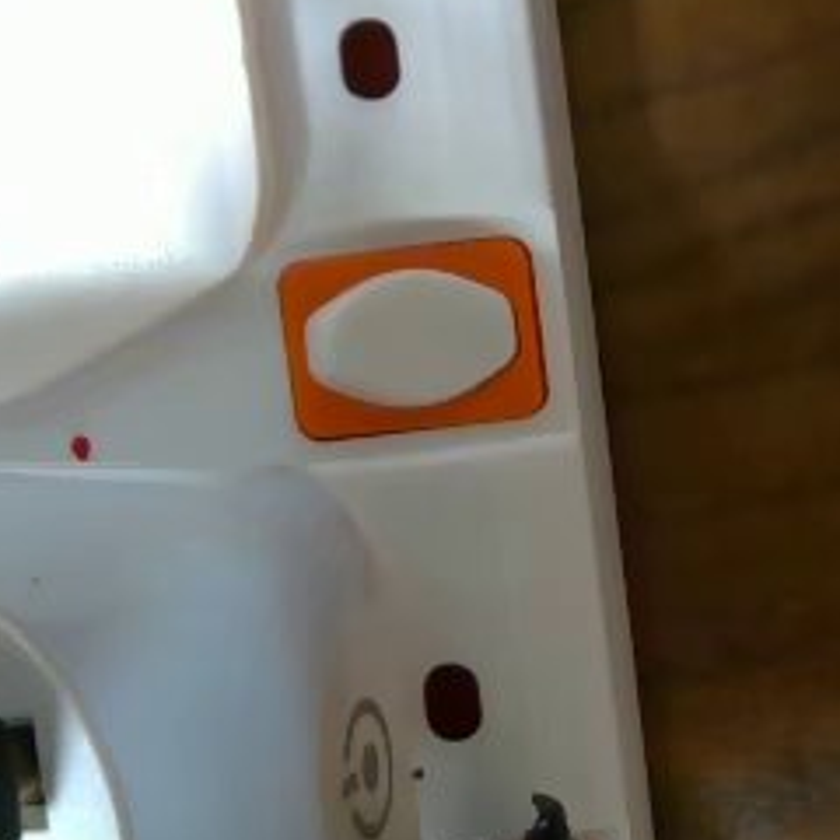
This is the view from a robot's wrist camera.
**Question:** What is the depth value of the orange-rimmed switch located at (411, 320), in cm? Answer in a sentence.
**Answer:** The orange-rimmed switch located at (411, 320) appears at a camera distance of 9.7 centimetres.

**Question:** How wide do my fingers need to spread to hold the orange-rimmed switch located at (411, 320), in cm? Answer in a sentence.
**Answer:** Width-wise, the orange-rimmed switch located at (411, 320) comes in at 1.5 centimetres.

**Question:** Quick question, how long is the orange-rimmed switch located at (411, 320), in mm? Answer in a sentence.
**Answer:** The true length of the orange-rimmed switch located at (411, 320), not its pixel size, is 21 millimetres.

